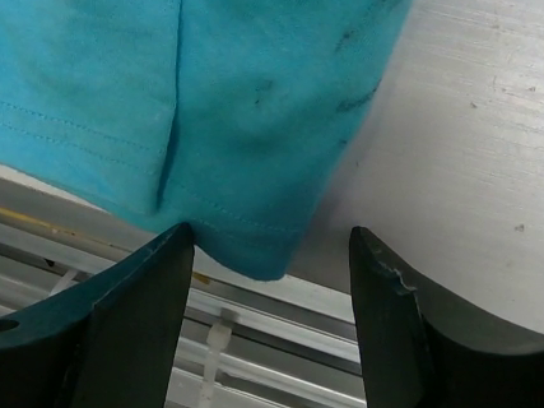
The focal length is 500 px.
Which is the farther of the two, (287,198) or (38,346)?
(287,198)

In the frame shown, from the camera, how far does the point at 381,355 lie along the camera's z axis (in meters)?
0.107

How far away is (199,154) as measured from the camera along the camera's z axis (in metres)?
0.144

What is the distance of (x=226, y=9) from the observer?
0.123 metres

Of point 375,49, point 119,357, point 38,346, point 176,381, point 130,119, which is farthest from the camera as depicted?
point 176,381

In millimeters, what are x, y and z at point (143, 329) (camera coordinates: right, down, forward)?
(-27, 26, 105)

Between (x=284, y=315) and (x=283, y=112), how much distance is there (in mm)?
77

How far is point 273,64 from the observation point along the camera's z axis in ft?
0.421

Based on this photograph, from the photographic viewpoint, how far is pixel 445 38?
0.380 feet

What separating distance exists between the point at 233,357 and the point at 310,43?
12.3cm

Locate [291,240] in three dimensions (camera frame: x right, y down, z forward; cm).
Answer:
(0.6, 1.1, 15.0)

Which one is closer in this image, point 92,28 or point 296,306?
point 92,28

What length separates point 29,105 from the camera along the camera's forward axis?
0.149 metres

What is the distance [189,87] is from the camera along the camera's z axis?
13.4 cm

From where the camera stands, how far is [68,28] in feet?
0.440

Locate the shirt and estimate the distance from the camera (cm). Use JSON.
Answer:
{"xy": [138, 24], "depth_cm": 12.8}

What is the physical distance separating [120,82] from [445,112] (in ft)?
0.287
